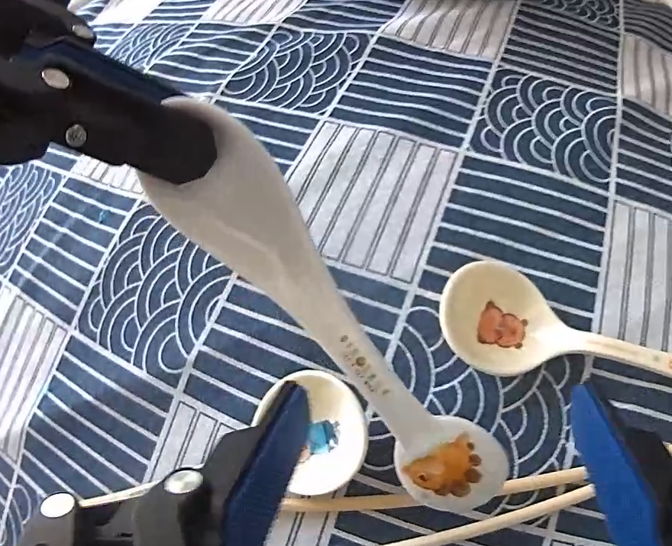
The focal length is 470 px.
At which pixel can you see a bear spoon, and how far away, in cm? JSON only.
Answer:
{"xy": [513, 334], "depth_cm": 16.4}

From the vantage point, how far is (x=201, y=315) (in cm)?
19.2

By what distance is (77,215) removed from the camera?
0.767 ft

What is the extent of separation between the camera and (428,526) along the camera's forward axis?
0.140 m

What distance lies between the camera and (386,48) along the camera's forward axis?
0.833 feet

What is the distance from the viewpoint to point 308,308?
132 mm

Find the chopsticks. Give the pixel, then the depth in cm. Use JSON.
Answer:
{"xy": [434, 540], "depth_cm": 13.6}

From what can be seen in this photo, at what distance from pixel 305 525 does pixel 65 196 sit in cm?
22.0

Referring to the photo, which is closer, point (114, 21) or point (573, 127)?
point (573, 127)

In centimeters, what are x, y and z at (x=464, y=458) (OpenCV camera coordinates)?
(3.2, 5.0, 11.5)

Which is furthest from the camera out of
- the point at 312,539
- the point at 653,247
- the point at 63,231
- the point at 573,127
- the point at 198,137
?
the point at 63,231

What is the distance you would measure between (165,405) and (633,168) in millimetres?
238

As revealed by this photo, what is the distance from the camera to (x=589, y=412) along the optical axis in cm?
9.4

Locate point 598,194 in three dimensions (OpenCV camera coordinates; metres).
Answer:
(0.118, -0.036, 0.187)

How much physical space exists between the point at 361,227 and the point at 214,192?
8.6cm

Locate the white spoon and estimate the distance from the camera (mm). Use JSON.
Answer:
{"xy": [315, 287], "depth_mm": 131}

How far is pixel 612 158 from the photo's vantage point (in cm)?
19.6

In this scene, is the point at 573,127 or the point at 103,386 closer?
the point at 103,386

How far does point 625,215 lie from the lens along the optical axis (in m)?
0.180

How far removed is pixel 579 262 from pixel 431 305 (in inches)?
2.58
